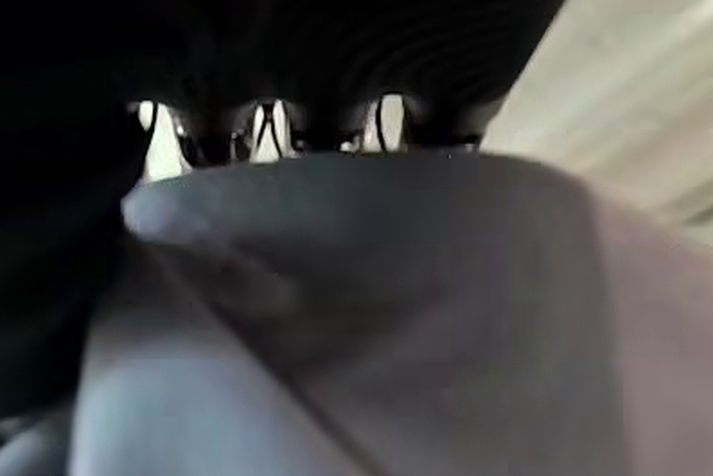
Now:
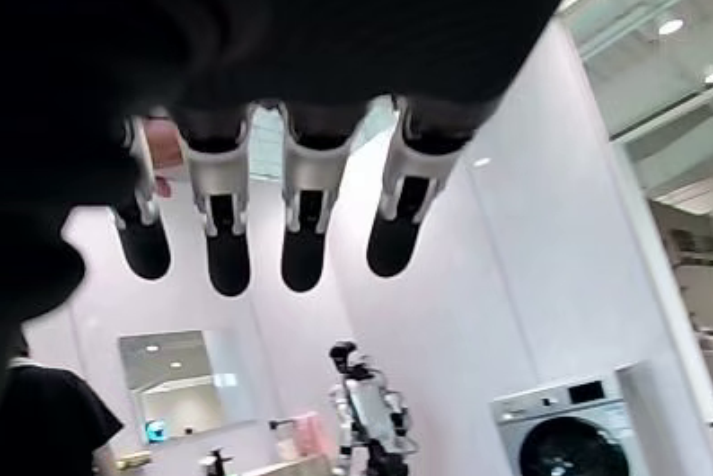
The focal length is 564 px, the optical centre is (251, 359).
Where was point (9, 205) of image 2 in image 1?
on the gripper
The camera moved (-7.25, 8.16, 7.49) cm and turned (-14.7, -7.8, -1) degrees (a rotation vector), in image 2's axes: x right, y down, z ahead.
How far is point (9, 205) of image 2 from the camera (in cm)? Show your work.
In image 1: it moves with the camera, so can't triangulate
Depth ≈ 6.4 cm
